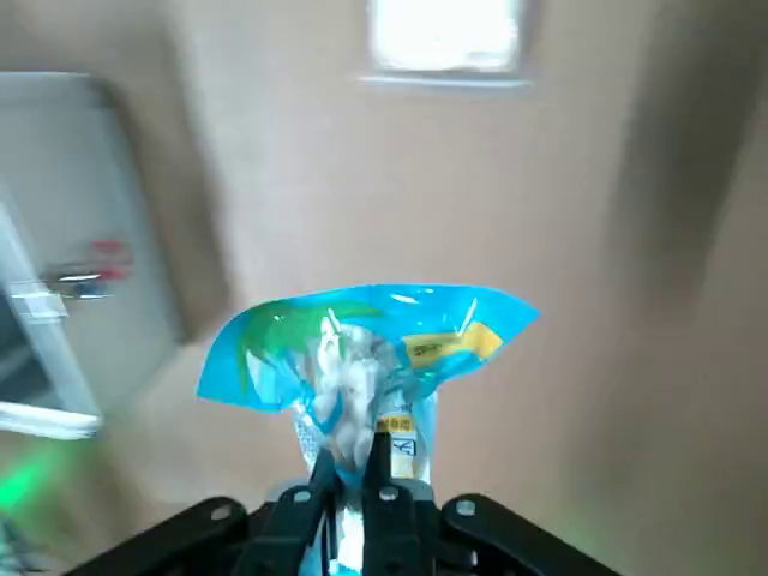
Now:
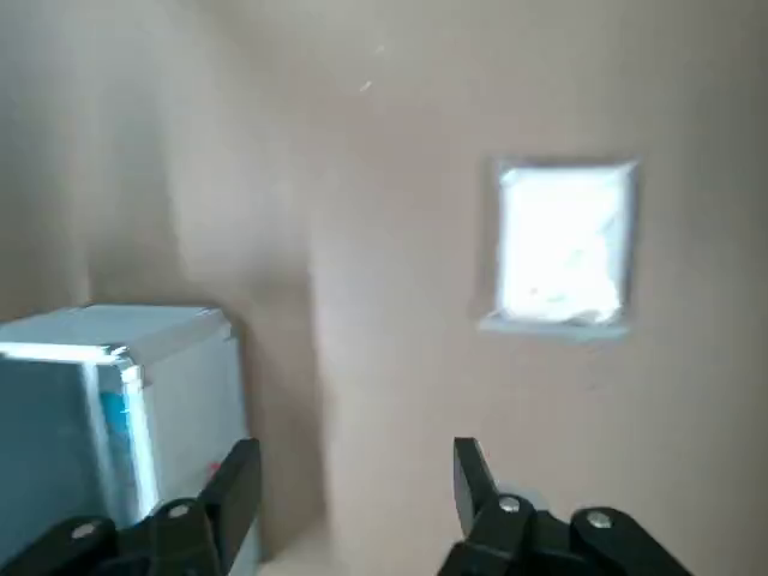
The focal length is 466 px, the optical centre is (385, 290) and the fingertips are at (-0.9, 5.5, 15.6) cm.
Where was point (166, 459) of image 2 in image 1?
[33, 231]
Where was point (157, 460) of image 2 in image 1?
[22, 231]
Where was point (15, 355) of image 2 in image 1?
out of view
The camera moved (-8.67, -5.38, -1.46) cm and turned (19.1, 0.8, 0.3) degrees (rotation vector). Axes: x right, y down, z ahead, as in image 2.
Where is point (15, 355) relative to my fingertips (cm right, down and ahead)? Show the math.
Same point in image 1: out of view, so can't triangulate
Depth by eye ~ 29.0 cm
Right of the camera ~ -23.3 cm
Down from the camera ~ 4.1 cm
Offset = (right, down, depth) - fingertips = (-23.3, 4.1, 29.0) - (-0.9, 5.5, 15.6) = (-22.4, -1.4, 13.4) cm
Between the fingers? no
